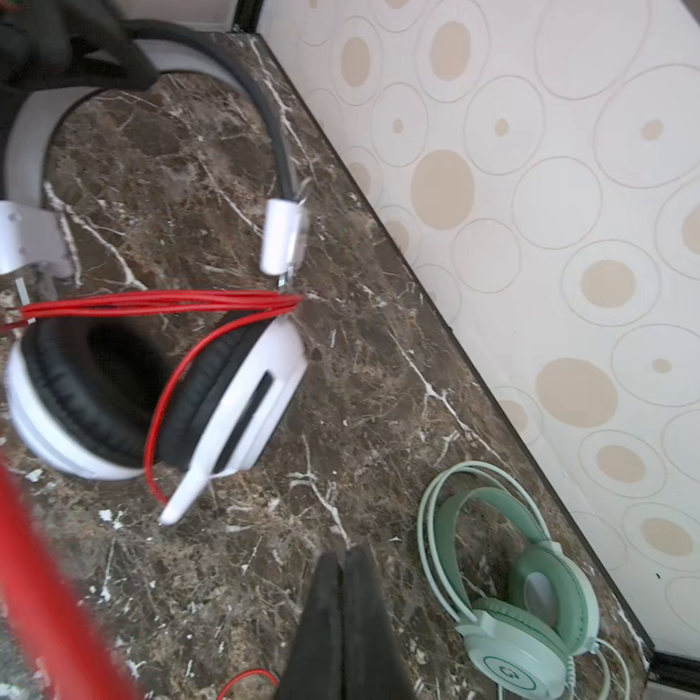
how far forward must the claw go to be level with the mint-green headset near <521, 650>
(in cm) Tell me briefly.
It's 15.2 centimetres.

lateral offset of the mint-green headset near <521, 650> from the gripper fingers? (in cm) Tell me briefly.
17.5 centimetres right or so.

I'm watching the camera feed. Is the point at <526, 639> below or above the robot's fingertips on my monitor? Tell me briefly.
The point at <526, 639> appears below the robot's fingertips in the 2D image.

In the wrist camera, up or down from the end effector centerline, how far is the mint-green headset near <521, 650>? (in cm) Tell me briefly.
Offset is 33.2 centimetres down.

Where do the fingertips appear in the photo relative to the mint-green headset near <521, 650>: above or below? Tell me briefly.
The fingertips appear above the mint-green headset near <521, 650> in the photo.

